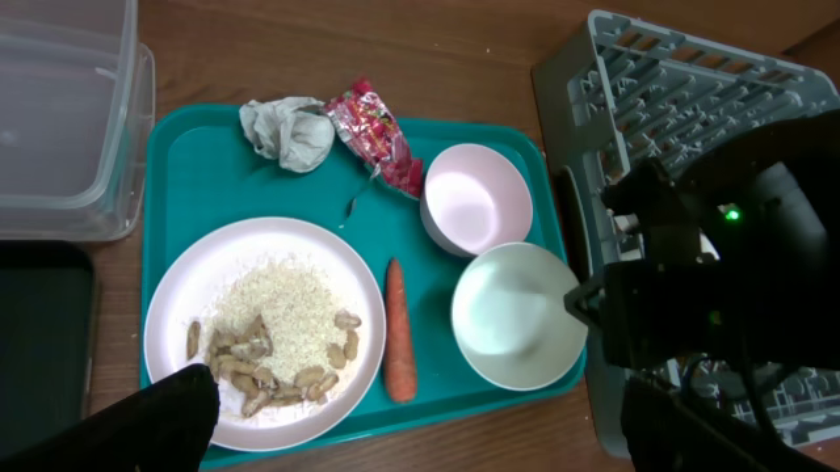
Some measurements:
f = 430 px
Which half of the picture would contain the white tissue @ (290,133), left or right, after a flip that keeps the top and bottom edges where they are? Right.
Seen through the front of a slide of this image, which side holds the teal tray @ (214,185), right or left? Left.
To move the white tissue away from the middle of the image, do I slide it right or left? Left.
